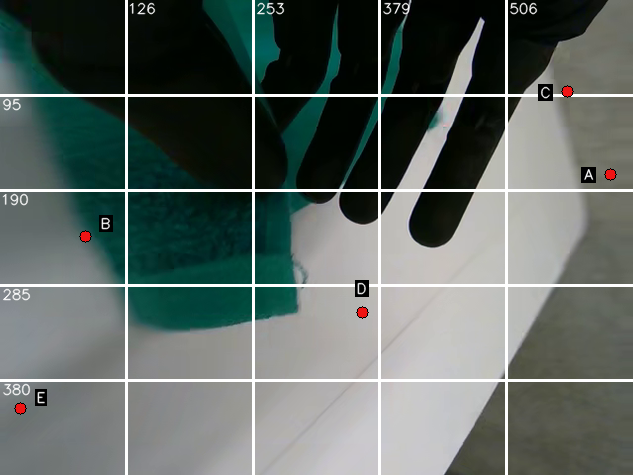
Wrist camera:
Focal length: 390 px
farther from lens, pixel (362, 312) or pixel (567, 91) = pixel (567, 91)
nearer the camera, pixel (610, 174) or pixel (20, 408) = pixel (20, 408)
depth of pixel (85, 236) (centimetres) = 16.8
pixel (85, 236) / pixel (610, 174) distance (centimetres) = 72.1
